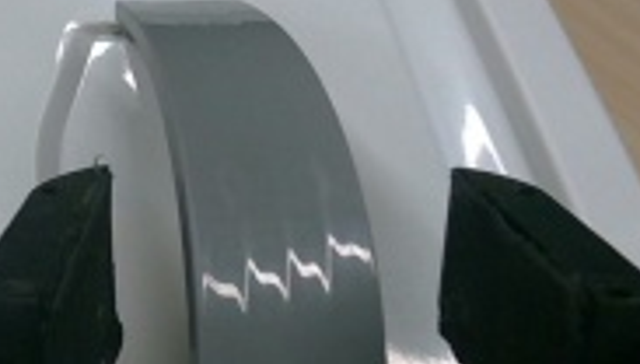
closest to lens, pixel (26, 78) or pixel (484, 362) = Pixel (484, 362).
pixel (554, 330) camera range = 8 cm.
pixel (29, 85) distance to camera = 21 cm.
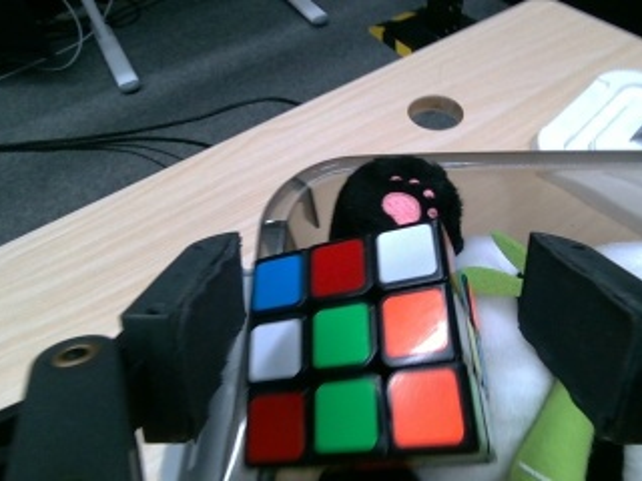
closest to lens, pixel (249, 255) or the colourful puzzle cube at (364, 351) = The colourful puzzle cube at (364, 351).
pixel (440, 447) camera range = 8 cm.
pixel (464, 165) distance to camera = 18 cm.
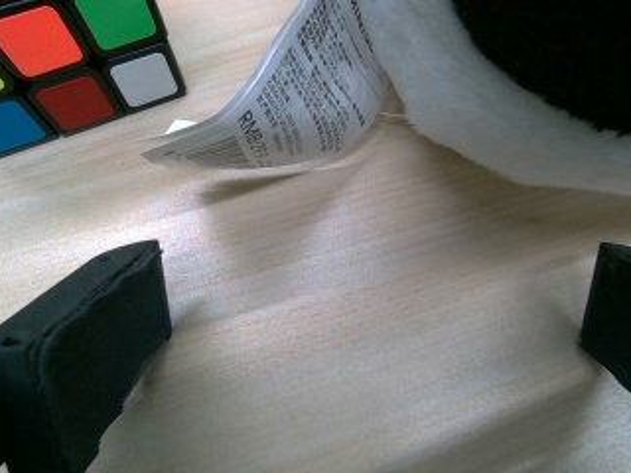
closest to lens, pixel (314, 127) or pixel (38, 166) = Pixel (314, 127).
the cube at (38, 60) camera range = 10 cm.
pixel (428, 363) distance to camera = 9 cm.
